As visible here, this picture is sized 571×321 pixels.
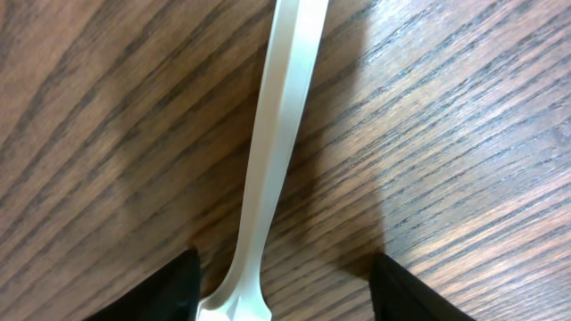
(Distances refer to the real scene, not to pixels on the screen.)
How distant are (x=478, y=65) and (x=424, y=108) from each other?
15 millimetres

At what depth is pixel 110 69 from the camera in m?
0.071

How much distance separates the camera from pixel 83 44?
0.226 feet

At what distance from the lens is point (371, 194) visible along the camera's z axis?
0.085 meters

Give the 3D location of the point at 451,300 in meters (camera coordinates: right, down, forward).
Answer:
(0.059, 0.050, 0.103)

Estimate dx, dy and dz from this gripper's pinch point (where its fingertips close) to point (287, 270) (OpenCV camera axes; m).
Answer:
(0.001, 0.003, 0.003)

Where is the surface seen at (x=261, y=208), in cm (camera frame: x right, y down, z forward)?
(-0.7, 1.3, 8.2)

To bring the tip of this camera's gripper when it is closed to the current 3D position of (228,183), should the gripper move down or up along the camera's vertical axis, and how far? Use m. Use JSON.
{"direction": "up", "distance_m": 0.027}

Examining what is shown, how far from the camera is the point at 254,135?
0.076 meters

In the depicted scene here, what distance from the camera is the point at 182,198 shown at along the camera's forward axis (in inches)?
3.42

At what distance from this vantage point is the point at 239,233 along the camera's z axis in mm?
86

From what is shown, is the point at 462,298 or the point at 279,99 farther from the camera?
the point at 462,298

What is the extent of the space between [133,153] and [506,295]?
5.20 inches

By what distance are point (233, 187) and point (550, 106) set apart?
0.086 m

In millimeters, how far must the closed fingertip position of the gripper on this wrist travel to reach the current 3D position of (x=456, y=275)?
59

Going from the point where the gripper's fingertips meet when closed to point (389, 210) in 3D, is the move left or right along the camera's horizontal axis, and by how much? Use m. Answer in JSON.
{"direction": "right", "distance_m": 0.032}

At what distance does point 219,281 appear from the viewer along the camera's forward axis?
0.331ft

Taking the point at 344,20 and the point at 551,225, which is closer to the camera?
the point at 344,20

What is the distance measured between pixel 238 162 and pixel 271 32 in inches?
1.38

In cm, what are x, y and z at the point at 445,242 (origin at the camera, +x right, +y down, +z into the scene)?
(5.1, 2.6, 9.2)

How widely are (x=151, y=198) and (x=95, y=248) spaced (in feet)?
0.101

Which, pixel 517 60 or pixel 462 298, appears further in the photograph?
pixel 462 298

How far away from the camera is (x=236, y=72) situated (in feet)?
0.232

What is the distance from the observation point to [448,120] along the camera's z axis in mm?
75

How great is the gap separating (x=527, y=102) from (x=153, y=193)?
0.343 ft
